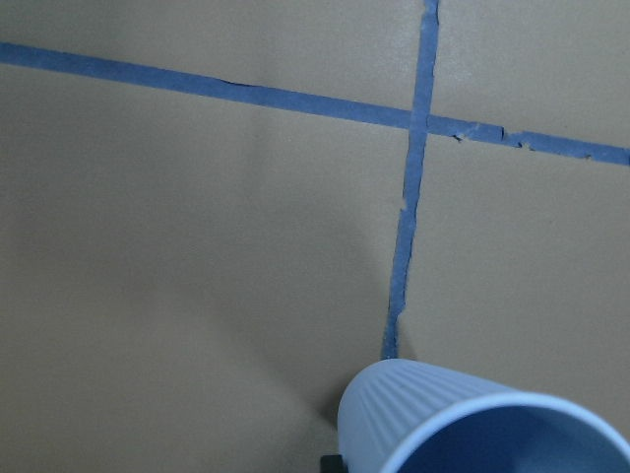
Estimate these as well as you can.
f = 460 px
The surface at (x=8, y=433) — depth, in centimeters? Its depth is about 21.3 centimeters.
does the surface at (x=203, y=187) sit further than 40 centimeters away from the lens no
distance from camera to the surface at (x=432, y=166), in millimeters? Maybe 241 millimeters.
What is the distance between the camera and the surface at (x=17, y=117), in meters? It's 0.215 meters away.
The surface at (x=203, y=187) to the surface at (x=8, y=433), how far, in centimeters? The distance is about 14.7 centimeters.
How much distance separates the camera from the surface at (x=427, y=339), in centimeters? Estimated at 24.0 centimeters.
